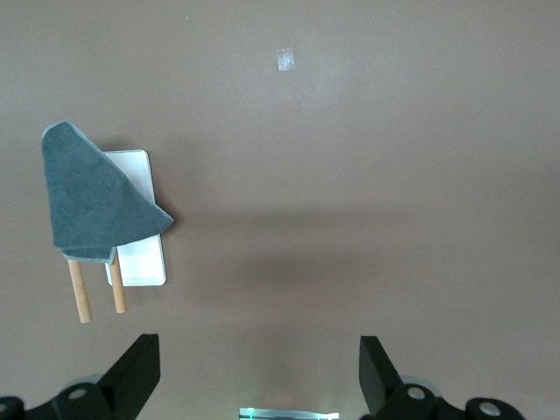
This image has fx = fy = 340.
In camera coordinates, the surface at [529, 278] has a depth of 562mm.
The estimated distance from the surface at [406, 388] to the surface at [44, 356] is 795mm.
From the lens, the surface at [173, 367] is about 652mm away.
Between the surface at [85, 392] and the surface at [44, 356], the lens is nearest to the surface at [85, 392].
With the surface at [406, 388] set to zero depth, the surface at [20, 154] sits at 471mm.
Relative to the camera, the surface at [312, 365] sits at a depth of 629mm.
